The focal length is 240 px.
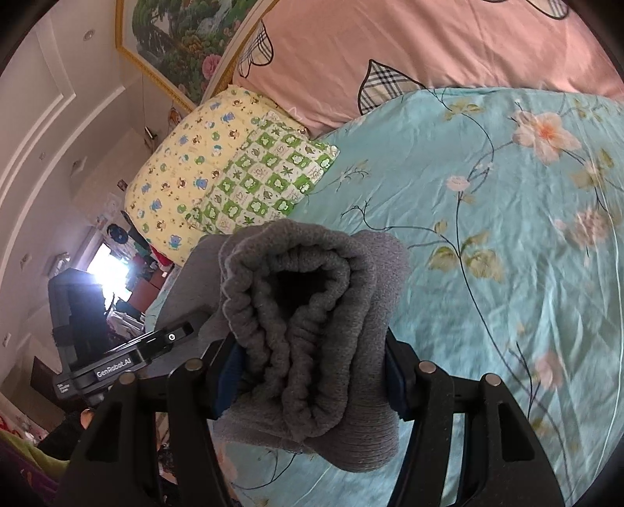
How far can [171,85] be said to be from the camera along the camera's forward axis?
40.53 inches

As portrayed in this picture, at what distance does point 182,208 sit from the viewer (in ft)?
1.821

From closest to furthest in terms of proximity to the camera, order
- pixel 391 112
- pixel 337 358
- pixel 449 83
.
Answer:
1. pixel 337 358
2. pixel 449 83
3. pixel 391 112

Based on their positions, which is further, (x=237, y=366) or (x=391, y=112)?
(x=391, y=112)

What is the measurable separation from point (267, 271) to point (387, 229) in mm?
239

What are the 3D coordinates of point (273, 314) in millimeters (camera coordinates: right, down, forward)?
(-15, 24, 98)

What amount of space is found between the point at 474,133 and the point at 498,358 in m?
0.308

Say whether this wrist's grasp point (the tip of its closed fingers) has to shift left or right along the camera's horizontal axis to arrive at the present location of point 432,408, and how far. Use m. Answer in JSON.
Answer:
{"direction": "right", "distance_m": 0.037}

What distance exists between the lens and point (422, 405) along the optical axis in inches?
2.45

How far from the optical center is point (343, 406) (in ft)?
0.281

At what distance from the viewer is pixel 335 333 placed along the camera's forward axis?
0.095m

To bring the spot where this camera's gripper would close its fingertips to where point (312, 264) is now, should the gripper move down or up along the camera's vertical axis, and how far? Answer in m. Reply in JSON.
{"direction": "up", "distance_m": 0.033}

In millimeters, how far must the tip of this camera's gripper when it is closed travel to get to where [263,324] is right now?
39

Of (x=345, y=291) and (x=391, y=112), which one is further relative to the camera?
(x=391, y=112)

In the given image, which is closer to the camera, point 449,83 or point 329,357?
point 329,357

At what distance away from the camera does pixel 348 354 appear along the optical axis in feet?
0.300

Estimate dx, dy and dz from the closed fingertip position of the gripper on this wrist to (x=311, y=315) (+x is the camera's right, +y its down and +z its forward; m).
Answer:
(0.000, -0.011, -0.028)

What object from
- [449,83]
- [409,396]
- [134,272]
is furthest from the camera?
[134,272]

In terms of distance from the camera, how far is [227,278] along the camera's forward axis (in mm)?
92

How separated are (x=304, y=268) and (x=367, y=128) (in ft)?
1.463

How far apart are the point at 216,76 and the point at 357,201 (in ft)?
3.361

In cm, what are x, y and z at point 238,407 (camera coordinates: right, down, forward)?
(-3.2, 6.9, 9.0)

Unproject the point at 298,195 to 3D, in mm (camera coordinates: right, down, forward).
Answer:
(-25, -139, 535)

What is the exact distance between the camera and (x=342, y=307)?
0.325ft

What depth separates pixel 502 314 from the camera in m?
0.150

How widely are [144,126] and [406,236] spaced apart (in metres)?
2.853

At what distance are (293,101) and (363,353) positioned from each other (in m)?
0.612
